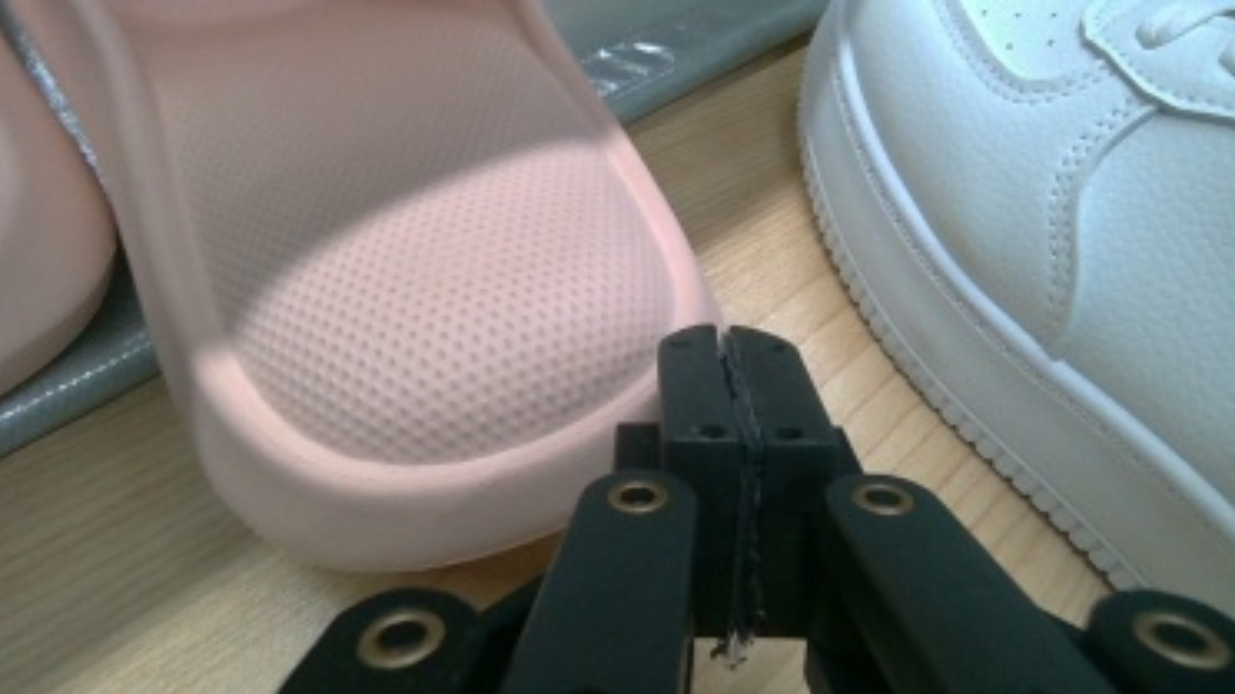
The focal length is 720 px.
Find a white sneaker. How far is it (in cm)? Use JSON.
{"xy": [1090, 164], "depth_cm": 12.9}
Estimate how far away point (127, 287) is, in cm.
13.8
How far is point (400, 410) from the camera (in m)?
0.087
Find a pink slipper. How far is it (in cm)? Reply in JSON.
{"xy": [413, 257], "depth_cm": 9.7}
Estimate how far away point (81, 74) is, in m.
0.135
